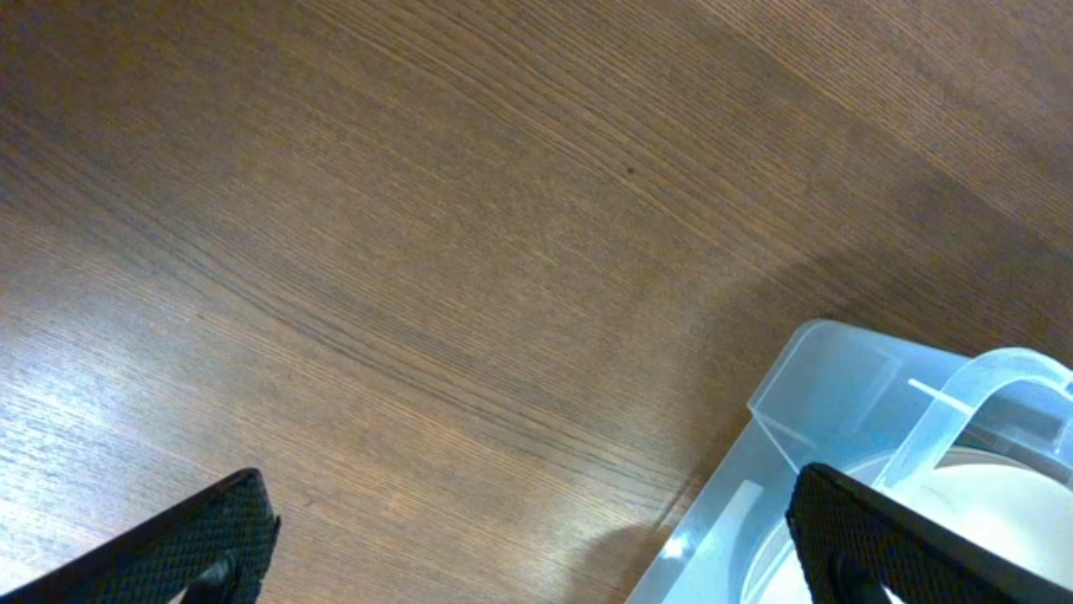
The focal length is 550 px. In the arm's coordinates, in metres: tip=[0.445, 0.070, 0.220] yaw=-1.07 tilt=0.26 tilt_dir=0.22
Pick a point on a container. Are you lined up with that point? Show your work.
Container: pixel (865, 403)
Where the gripper would land: (507, 281)
Offset right in the picture ≈ 0.164 m
Offset up in the picture ≈ -0.042 m
Picture right, in the arm's axes = (cos(yaw), sin(yaw)) = (cos(-1.07), sin(-1.07)) = (0.480, -0.877)
Picture up, in the arm's axes = (-sin(yaw), cos(yaw)) = (0.877, 0.480)
Move = offset right · picture right + offset up · picture up = 0.164 · (0.480, -0.877) + (-0.042) · (0.877, 0.480) = (0.042, -0.164) m
Goal = tip + move = (0.445, 0.070) + (0.042, -0.164) = (0.487, -0.094) m
Length of the move = √(0.042² + (-0.164)²) = 0.169 m
Lined up (within 0.02 m)? 0.169 ≥ 0.02, so no
